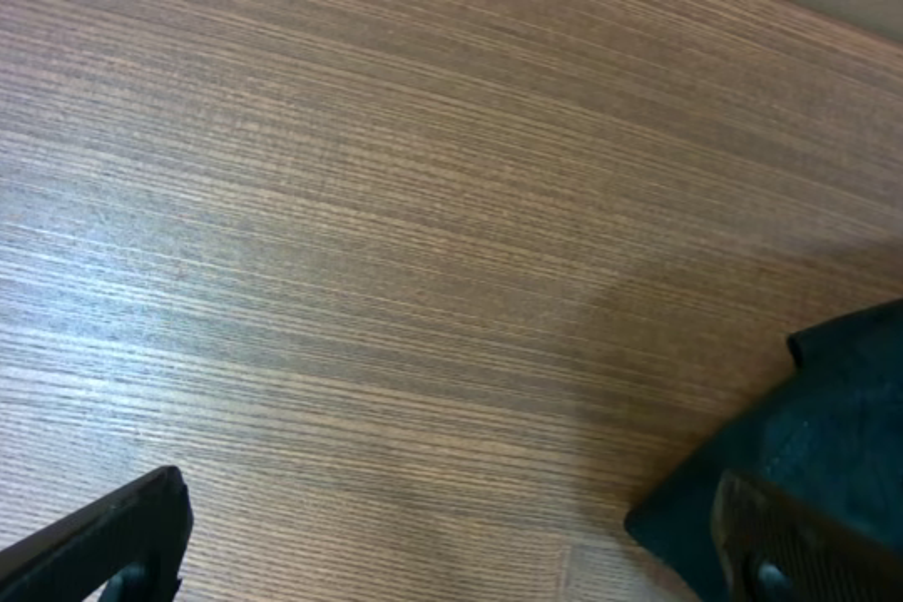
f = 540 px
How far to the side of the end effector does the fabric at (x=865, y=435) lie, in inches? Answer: 7.0 in right
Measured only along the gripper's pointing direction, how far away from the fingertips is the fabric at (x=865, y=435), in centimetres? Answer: ~11.2 cm
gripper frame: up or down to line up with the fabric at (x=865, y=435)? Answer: down
